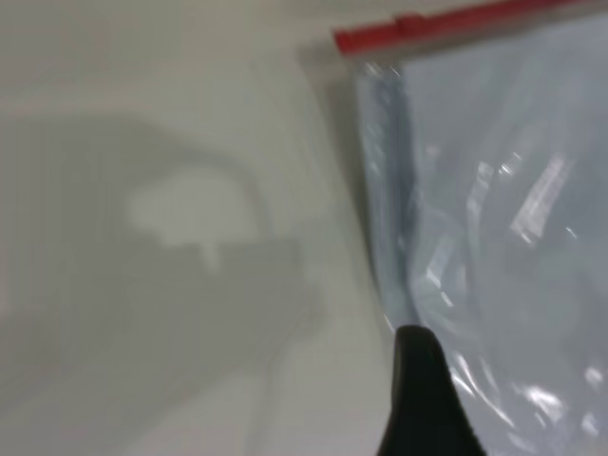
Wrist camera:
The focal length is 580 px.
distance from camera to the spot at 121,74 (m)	0.246
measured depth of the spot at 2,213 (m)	0.232
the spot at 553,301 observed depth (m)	0.334
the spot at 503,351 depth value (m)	0.324
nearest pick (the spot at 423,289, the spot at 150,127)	spot at 150,127
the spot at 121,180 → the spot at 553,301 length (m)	0.242
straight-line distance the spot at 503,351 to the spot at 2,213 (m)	0.256
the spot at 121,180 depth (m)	0.248
